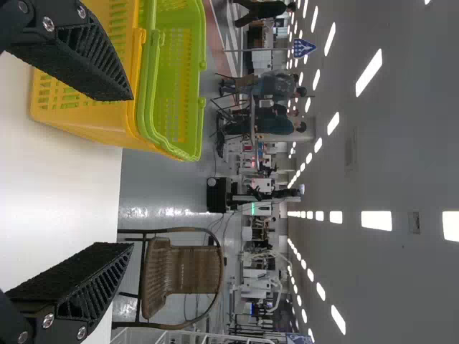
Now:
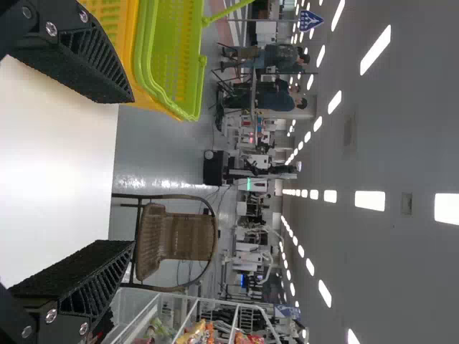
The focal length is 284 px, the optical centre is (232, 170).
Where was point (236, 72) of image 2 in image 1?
[234, 99]
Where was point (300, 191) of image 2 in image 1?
[305, 213]
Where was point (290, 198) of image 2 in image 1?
[295, 220]
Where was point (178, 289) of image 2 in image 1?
[185, 325]
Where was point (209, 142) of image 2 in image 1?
[212, 170]
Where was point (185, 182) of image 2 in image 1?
[189, 211]
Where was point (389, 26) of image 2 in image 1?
[379, 49]
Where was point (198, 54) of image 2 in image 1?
[197, 97]
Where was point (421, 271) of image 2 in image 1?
[437, 293]
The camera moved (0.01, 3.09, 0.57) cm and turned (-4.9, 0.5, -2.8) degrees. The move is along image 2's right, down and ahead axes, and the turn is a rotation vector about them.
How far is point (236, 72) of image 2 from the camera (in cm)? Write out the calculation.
Same point in image 1: (234, 99)
Lens distortion: small
Corrected for the turn = (234, 99) rotated by (4.9, -0.5, 2.8) degrees = (236, 73)
Disparity in y = 73 - 72 = 1 px, too small to triangulate
Depth by eye ~ 595.0 cm
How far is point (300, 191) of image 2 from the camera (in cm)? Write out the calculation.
Same point in image 1: (305, 213)
Lens distortion: small
Corrected for the turn = (305, 213) rotated by (4.9, -0.5, 2.8) degrees = (300, 192)
Disparity in y = 192 - 191 = 1 px, too small to triangulate
Depth by eye ~ 864.1 cm
